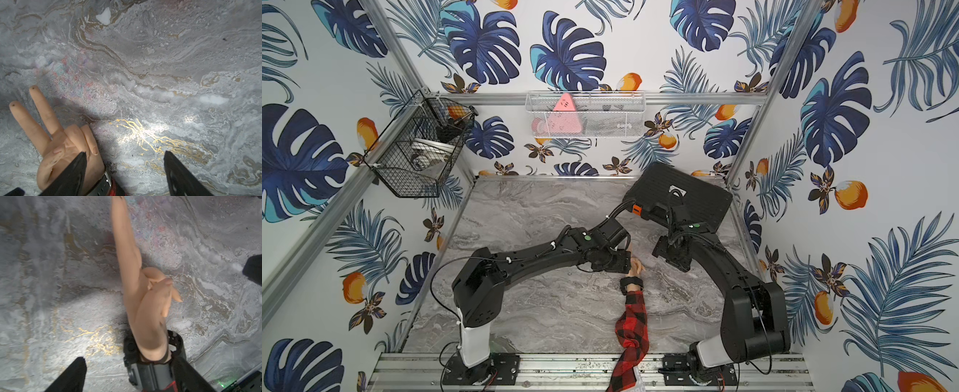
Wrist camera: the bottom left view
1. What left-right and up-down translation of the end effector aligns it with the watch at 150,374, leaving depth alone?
You'd go 2.0 cm right and 3.8 cm down.
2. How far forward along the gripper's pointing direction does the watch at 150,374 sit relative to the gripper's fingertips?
Around 1.7 cm forward.
